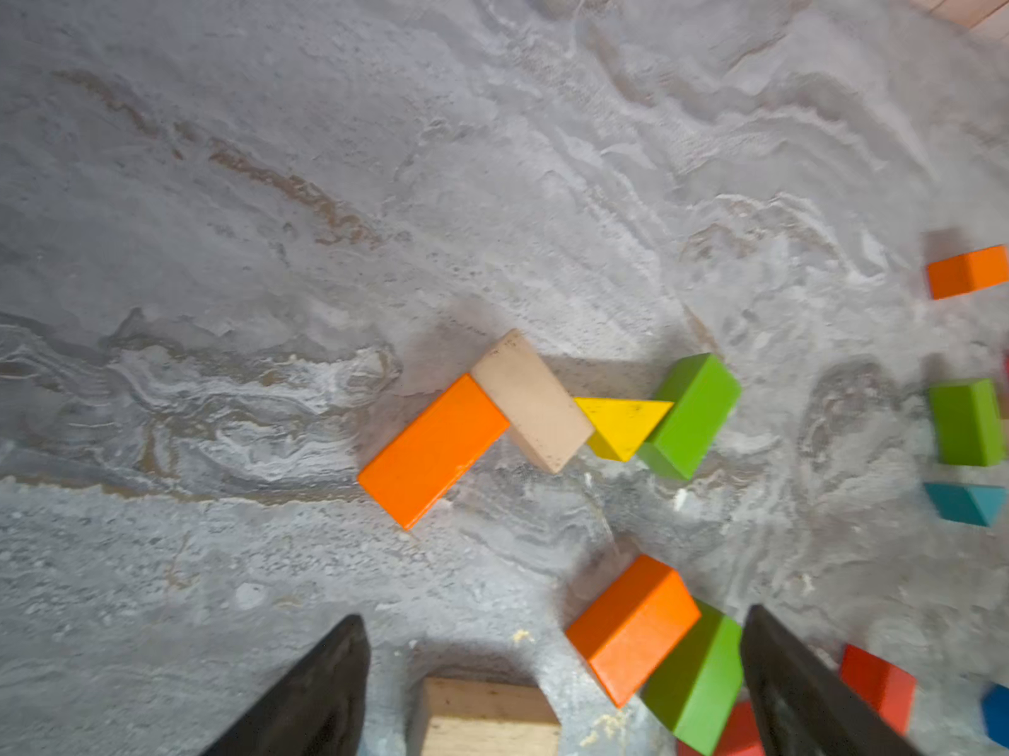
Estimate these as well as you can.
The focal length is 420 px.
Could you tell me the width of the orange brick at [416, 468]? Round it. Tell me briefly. Something like 3cm.
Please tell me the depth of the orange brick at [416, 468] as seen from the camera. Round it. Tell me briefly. 17cm or so.
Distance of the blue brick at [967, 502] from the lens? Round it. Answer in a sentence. It's roughly 31cm from the lens.
